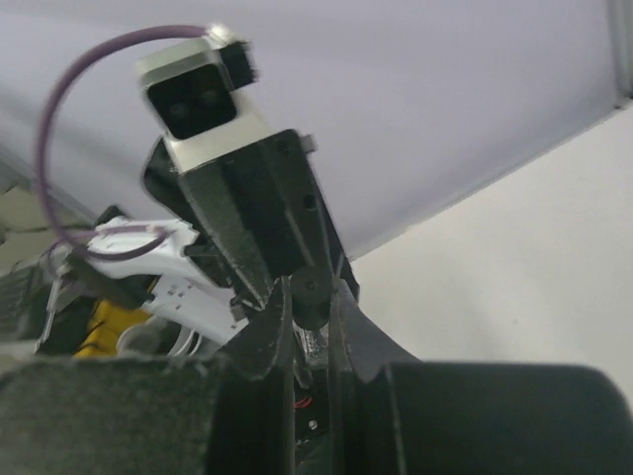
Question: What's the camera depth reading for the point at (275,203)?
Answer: 19.8cm

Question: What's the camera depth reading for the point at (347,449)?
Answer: 5.8cm

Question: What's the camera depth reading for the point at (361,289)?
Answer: 78.1cm

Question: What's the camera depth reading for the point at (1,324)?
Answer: 75.2cm

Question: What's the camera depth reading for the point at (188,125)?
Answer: 21.0cm

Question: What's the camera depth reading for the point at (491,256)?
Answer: 65.3cm

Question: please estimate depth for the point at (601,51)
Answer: 68.7cm

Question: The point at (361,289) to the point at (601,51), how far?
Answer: 61.5cm

